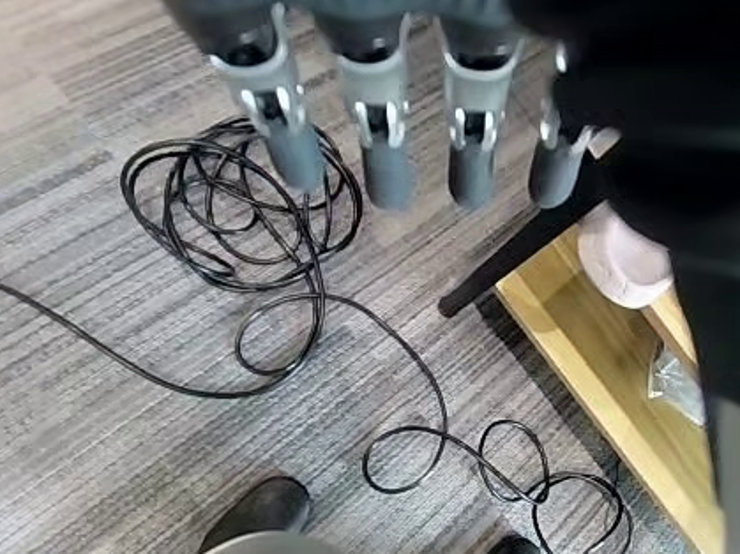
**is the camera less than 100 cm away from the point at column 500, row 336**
Yes

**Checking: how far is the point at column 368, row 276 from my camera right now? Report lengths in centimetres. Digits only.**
66.7

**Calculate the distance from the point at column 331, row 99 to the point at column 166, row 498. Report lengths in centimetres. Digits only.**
49.7

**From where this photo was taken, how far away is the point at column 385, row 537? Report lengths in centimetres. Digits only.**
57.5

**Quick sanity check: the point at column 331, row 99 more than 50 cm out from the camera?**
Yes

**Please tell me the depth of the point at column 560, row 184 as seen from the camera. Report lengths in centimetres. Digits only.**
15.6

